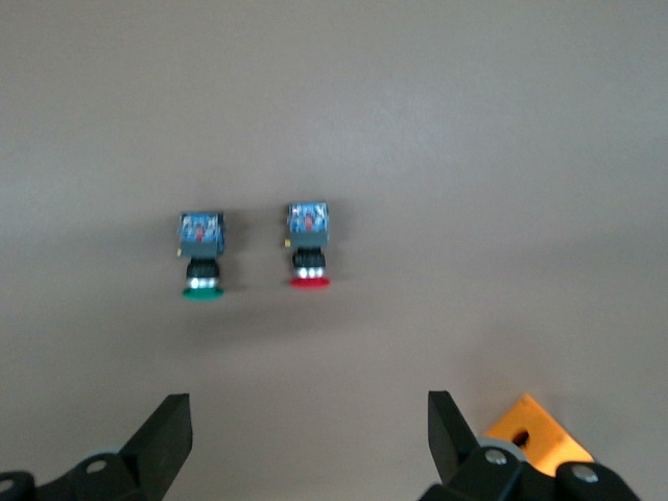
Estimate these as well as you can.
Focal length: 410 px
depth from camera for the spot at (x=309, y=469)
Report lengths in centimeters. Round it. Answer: Approximately 43cm.
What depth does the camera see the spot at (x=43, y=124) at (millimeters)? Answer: 359mm, roughly.
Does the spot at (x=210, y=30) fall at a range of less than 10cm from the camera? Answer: nope
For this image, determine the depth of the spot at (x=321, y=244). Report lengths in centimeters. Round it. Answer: Around 36cm.
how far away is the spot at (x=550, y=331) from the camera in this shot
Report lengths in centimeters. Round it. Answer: That's 41cm.
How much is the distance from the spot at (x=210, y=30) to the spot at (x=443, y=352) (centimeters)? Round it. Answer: Straight line: 37cm.
